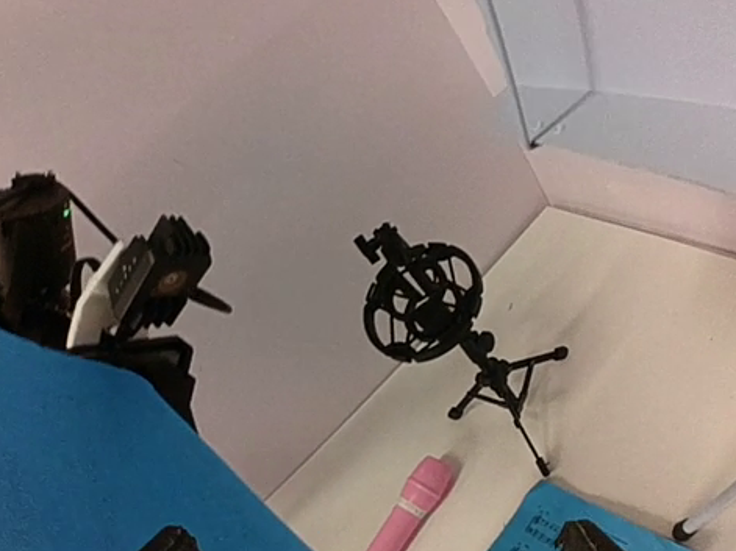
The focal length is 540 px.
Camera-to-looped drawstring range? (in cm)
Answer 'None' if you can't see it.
None

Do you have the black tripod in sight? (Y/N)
Y

